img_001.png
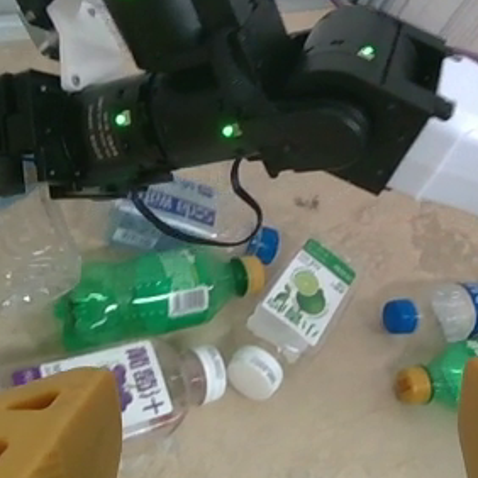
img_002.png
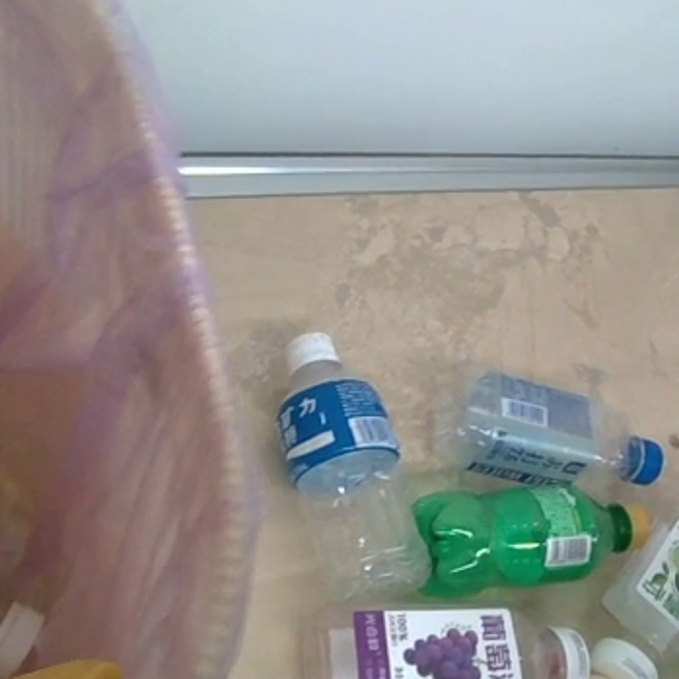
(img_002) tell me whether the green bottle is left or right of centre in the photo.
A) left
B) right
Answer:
B
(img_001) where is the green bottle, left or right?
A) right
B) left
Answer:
B
